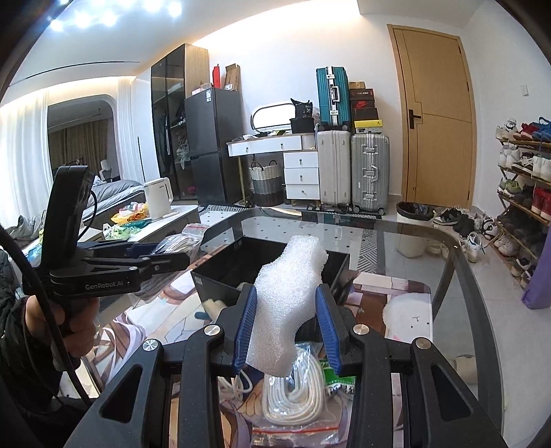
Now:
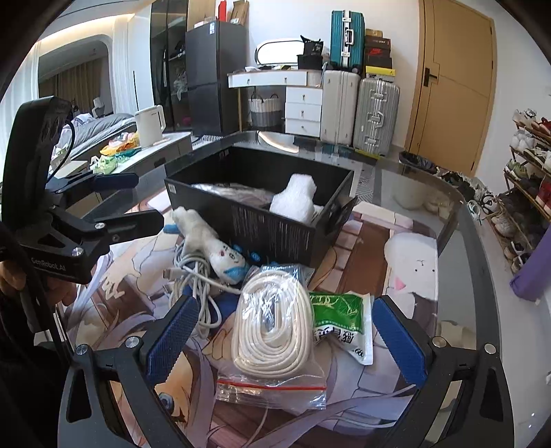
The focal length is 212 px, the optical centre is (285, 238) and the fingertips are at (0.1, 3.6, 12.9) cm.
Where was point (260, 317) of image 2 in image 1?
[283, 382]
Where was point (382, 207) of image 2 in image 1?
[379, 274]
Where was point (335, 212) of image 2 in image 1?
[336, 294]
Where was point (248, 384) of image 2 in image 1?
[277, 431]
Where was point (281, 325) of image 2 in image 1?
[300, 386]
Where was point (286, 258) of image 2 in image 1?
[300, 337]
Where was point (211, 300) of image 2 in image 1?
[242, 372]
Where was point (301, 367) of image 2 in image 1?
[318, 415]
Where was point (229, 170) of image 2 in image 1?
[243, 259]
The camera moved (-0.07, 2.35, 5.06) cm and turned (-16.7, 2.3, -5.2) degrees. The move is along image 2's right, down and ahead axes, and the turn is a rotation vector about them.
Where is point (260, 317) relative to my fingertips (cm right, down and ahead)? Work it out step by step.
Same point in image 1: (283, 382)
Lens distortion: too large to triangulate
Depth ≈ 14.3 cm
Right of the camera ≈ -1.8 cm
Down from the camera ≈ 5.6 cm
From the fingertips = (right, down, depth) - fingertips = (-1.8, 5.6, 14.3) - (0.1, 3.6, 12.9) = (-1.9, 2.0, 1.4) cm
Between the fingers? no
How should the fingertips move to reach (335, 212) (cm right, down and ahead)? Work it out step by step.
Same point in image 1: (336, 294)
Lens distortion: too large to triangulate
Depth ≈ 18.9 cm
Right of the camera = (x - centre x) × depth / focal length = (335 - 285) × 18.9 / 212 = 4.5 cm
Down from the camera = (y - centre y) × depth / focal length = (212 - 238) × 18.9 / 212 = -2.3 cm
From the fingertips = (right, down, depth) - fingertips = (4.5, -2.3, 18.9) - (0.1, 3.6, 12.9) = (4.4, -5.9, 6.0) cm
Between the fingers? no
